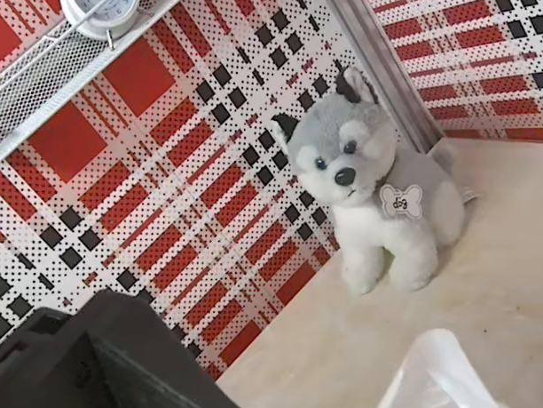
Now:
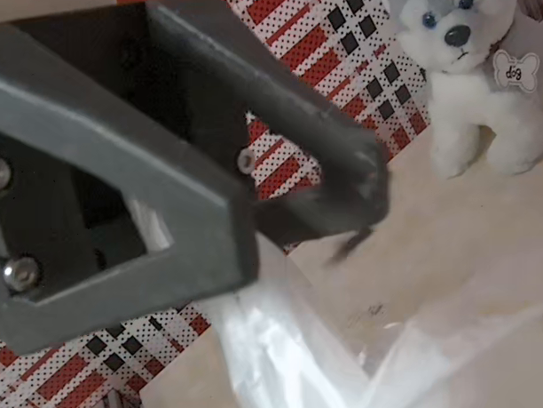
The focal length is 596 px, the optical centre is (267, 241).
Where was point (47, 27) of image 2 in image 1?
moved
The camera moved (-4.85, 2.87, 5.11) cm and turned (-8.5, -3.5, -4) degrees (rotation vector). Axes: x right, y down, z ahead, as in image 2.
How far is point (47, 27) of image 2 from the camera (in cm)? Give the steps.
Same point in image 1: it moved, so can't triangulate
Depth by eye ≈ 13.4 cm
